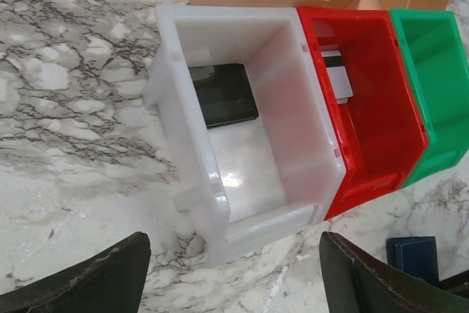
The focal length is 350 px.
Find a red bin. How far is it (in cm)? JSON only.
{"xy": [383, 104], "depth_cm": 36.4}
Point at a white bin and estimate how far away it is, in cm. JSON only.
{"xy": [182, 120], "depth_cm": 23.8}
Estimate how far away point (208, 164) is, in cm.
22.3
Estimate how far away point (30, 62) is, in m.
0.251
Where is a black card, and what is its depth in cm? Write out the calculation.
Position in the image: (227, 94)
Opposite edges: (216, 66), (233, 123)
Apparent size = sqrt((233 - 216)**2 + (123 - 66)**2) = 59 px
Real size ~ 5.4 cm
Distance = focal length * real size / apparent size = 350 * 5.4 / 59 = 32.0 cm
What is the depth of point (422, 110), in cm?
34.2
